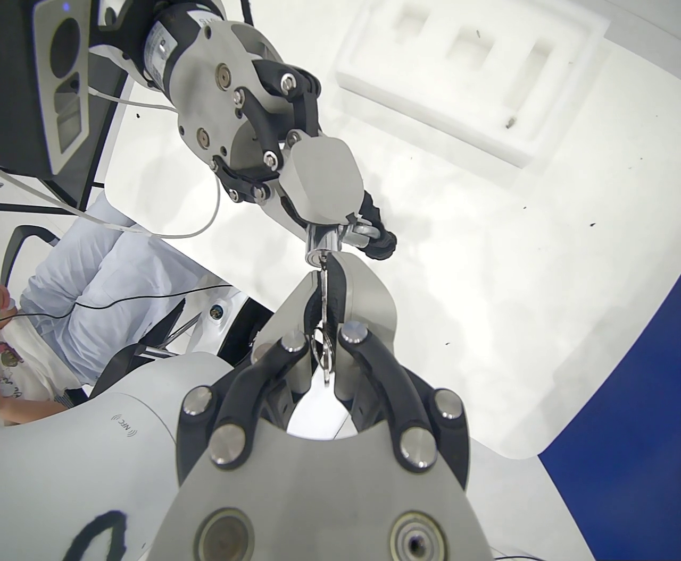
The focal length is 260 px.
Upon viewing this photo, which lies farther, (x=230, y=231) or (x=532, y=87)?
(x=230, y=231)

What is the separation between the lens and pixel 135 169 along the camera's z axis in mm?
523

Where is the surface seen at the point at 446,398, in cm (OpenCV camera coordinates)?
(3.2, 3.8, 7.2)

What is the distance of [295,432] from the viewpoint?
768mm

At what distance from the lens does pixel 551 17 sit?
0.29 m

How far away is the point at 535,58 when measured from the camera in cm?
30.6

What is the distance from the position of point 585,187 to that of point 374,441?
1.496 feet

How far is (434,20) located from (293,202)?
0.40m

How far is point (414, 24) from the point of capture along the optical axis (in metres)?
0.34

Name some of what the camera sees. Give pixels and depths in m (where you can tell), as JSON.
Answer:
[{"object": "small flat silver key", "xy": [323, 298], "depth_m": 0.112}, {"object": "thin wire ring", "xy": [324, 344]}]

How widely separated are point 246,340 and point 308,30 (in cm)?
82.6

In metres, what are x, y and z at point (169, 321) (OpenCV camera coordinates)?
(-0.491, 0.161, 0.742)

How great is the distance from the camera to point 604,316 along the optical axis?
1.091 ft

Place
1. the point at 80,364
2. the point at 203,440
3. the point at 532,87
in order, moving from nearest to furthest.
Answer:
1. the point at 203,440
2. the point at 532,87
3. the point at 80,364

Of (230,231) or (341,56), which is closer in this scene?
(341,56)

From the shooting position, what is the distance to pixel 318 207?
13.1cm

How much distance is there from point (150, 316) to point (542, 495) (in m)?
1.59

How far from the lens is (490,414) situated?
1.265 ft
